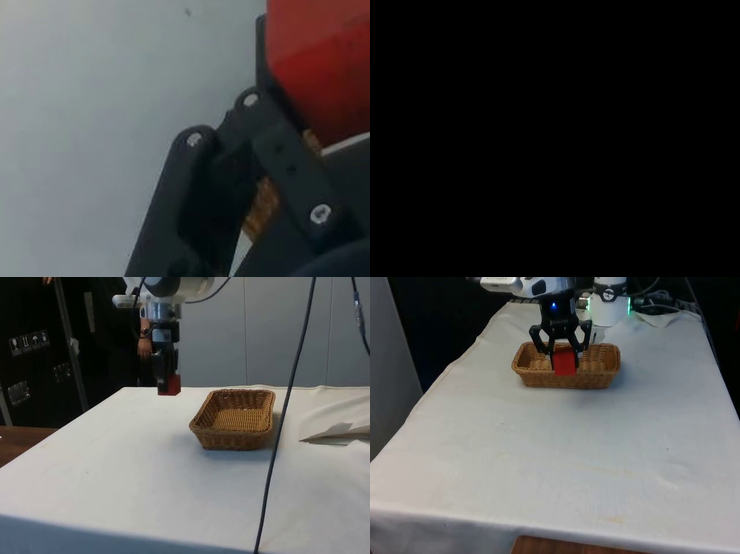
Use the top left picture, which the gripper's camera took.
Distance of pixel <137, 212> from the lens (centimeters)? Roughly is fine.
Somewhere near 52 centimeters.
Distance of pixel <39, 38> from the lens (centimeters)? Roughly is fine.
Somewhere near 44 centimeters.
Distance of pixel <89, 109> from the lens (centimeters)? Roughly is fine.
Somewhere near 47 centimeters.
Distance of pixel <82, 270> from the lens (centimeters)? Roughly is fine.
Somewhere near 58 centimeters.
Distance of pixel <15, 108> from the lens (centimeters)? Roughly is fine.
Somewhere near 48 centimeters.
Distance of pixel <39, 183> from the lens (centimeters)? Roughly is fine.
Somewhere near 52 centimeters.
